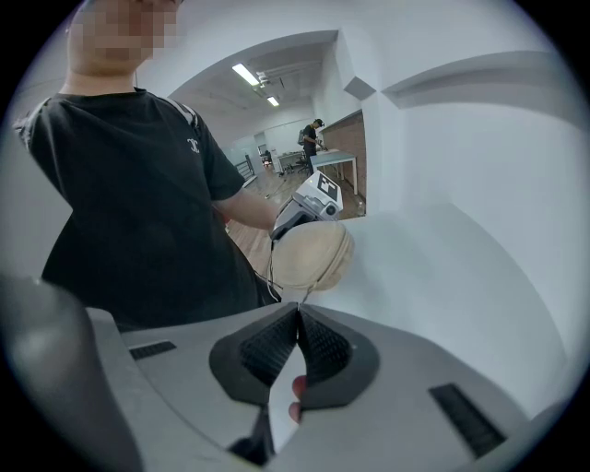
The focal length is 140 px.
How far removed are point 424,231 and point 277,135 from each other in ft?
18.893

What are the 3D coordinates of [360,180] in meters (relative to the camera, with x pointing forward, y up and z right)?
(2.160, 0.972, 1.041)

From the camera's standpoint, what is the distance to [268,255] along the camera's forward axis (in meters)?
1.954

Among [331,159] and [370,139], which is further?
[331,159]

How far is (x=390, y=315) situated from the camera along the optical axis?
299 millimetres

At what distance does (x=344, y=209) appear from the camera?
2.193m

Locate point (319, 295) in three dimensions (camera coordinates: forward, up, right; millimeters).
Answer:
(403, -176, 60)

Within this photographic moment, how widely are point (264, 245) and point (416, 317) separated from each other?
81.31 inches

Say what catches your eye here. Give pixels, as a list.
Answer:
- case (310, 253)

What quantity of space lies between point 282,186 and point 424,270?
3767 mm

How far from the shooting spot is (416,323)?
0.258 metres

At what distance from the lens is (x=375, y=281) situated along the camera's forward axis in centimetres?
38.9

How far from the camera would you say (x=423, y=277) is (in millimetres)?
343

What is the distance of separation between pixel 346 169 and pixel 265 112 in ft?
12.905

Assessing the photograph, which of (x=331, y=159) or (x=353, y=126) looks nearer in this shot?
(x=353, y=126)

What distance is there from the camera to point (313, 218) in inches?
9.66

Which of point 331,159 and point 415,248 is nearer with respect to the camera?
point 415,248

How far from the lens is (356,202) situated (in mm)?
2260
